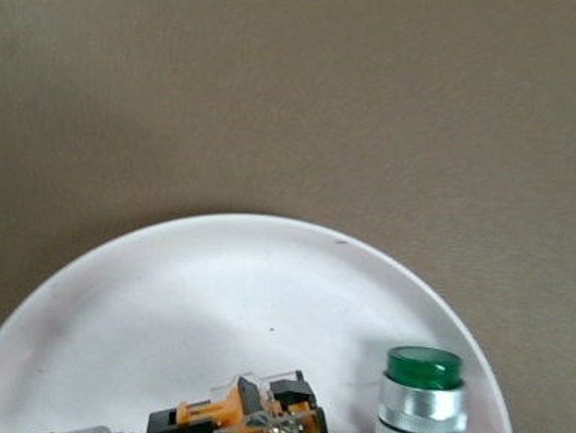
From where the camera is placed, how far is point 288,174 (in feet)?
0.656

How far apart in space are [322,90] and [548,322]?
11.6 cm

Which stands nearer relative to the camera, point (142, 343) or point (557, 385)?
point (142, 343)

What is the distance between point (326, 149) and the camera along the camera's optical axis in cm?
20.2

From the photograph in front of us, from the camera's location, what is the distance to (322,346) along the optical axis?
201 millimetres

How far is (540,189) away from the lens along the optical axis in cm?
21.3

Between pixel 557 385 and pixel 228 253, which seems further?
pixel 557 385

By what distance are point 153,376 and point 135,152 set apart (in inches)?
3.02

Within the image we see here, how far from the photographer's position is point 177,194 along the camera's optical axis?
0.195m

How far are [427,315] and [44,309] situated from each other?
123 millimetres

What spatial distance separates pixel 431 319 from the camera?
0.193m

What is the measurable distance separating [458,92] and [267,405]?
0.429 feet

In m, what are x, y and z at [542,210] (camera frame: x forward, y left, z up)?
(0.214, -0.089, 0.002)

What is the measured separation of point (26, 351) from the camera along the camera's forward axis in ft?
0.589

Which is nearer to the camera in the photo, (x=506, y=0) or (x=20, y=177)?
(x=20, y=177)

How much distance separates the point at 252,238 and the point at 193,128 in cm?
4.2

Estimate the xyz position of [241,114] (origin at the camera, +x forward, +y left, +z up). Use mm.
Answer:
(197, 16, 34)

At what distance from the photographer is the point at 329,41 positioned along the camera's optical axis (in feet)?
0.656

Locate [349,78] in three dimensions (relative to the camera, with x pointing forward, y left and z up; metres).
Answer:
(0.202, -0.020, 0.047)

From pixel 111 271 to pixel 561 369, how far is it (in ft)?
0.539

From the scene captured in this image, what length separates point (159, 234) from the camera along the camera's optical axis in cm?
17.7
